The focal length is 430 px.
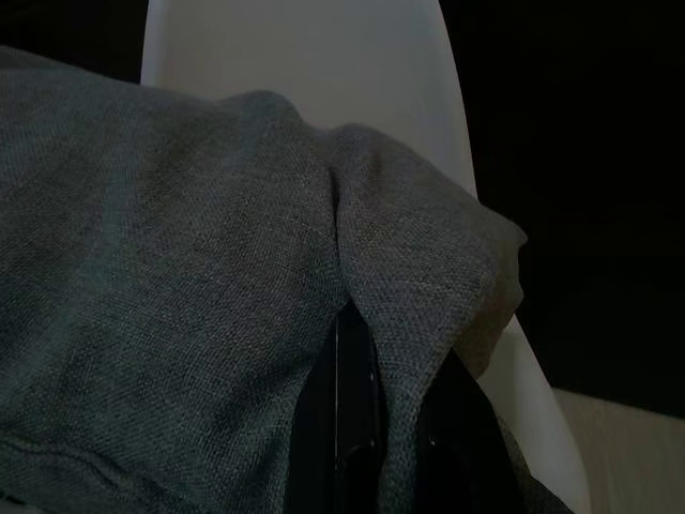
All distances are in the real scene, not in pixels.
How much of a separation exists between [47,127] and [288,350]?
0.102 meters

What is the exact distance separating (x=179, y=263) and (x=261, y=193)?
0.028 metres

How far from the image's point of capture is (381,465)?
0.068 metres

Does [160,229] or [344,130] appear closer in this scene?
[160,229]

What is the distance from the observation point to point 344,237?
0.333 ft

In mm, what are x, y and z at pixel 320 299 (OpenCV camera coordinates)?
(-5, 11, 101)

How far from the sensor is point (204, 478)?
3.29 inches

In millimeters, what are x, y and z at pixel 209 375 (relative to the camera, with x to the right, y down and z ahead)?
(-27, 25, 87)

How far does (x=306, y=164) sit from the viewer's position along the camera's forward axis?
12.1 cm

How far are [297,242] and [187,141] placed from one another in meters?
0.050

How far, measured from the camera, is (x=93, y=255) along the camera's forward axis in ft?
0.352

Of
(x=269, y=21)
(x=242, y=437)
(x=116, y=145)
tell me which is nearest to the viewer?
(x=242, y=437)

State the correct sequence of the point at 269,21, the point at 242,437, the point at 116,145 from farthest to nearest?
the point at 269,21 > the point at 116,145 > the point at 242,437

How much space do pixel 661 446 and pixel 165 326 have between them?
107.0cm

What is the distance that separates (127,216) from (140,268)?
0.017 m

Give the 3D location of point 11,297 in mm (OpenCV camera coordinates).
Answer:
(-79, 11, 103)

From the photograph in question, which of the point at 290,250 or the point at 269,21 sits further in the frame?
the point at 269,21

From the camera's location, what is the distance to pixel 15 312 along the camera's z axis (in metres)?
0.103

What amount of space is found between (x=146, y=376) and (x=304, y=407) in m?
0.038

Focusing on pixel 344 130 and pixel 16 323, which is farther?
pixel 344 130

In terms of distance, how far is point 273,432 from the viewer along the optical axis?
87 mm

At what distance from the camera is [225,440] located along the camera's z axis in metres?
0.085

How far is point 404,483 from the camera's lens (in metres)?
0.067
